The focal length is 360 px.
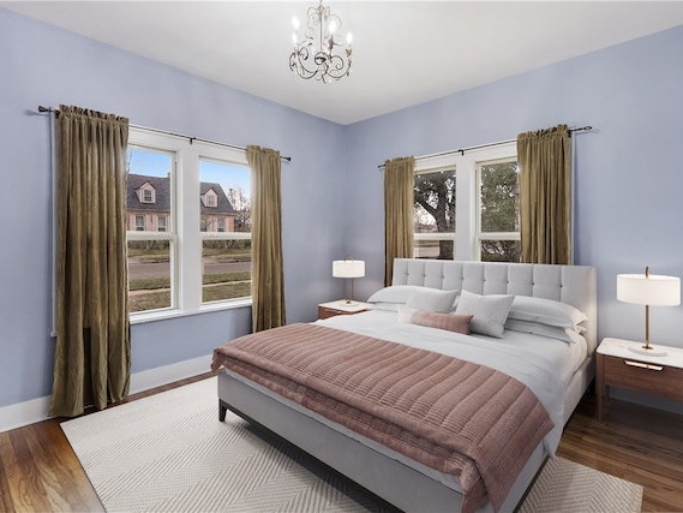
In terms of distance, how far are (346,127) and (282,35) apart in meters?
2.31

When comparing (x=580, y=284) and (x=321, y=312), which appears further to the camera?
(x=321, y=312)

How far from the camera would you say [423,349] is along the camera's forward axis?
239 centimetres

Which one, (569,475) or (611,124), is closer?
(569,475)

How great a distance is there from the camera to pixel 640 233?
9.43ft

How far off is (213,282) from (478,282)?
2820 millimetres

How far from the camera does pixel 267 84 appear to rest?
3854mm

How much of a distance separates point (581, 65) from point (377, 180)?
2407 millimetres

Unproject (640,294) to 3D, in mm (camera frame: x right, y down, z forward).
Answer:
(2068, 265, 2456)

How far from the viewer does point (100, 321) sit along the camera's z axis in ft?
9.82

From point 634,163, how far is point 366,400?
2.93m

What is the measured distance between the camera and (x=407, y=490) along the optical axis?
1.60m

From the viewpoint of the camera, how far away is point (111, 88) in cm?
315

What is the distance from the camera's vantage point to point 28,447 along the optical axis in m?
2.47

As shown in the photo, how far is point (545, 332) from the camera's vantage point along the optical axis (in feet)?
9.14

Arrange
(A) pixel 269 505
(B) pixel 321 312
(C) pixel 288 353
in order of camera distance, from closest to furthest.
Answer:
(A) pixel 269 505 < (C) pixel 288 353 < (B) pixel 321 312

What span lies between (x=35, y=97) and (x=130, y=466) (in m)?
2.72

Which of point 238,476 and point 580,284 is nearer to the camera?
point 238,476

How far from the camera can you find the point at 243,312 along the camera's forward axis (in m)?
4.15

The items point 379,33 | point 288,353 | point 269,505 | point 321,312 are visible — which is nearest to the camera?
point 269,505

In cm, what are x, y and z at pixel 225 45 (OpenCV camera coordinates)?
(-97, -178, 309)

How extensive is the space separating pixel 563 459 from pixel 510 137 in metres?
2.81

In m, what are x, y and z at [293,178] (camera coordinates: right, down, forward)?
(-0.60, -0.98, 4.59)
